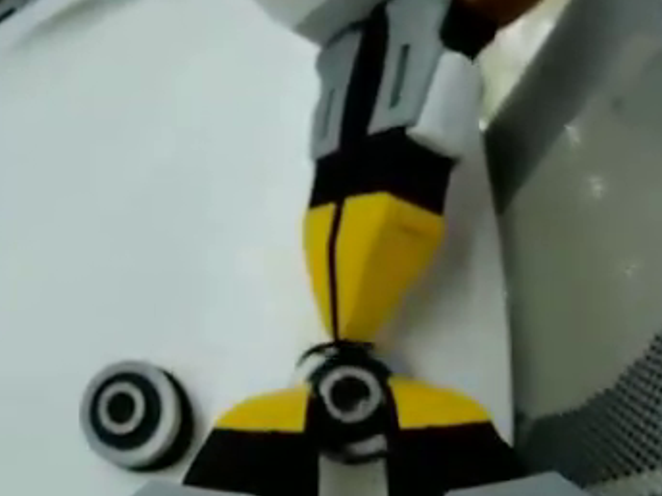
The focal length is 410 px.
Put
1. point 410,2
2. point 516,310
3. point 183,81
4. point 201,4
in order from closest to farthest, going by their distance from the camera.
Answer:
point 410,2, point 516,310, point 183,81, point 201,4

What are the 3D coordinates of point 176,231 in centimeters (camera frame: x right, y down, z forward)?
(-8.1, -0.7, 20.4)

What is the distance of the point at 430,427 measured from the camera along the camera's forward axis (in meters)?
0.09

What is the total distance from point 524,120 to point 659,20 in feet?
0.37

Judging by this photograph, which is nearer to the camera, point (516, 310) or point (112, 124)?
point (516, 310)

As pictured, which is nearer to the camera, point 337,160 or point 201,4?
point 337,160

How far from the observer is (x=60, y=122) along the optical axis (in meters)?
0.30

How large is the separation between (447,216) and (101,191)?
0.683 ft

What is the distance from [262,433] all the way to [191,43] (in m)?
0.40

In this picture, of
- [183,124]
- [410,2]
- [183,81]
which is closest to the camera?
[410,2]

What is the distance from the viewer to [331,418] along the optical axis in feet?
0.40

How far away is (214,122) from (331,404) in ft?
0.69

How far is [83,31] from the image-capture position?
1.545 ft

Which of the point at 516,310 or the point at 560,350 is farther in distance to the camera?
the point at 516,310

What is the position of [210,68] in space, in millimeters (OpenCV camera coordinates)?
(-106, -154, 321)

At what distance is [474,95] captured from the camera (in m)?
0.12

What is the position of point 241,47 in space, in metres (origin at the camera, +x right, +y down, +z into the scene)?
(-0.086, -0.187, 0.344)

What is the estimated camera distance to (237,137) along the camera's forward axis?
0.25 meters

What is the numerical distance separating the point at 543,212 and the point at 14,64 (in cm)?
70.6

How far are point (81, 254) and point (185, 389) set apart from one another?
0.11 meters

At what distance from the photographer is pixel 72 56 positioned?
0.41m

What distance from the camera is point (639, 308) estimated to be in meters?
0.14

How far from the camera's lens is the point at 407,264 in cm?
12.7
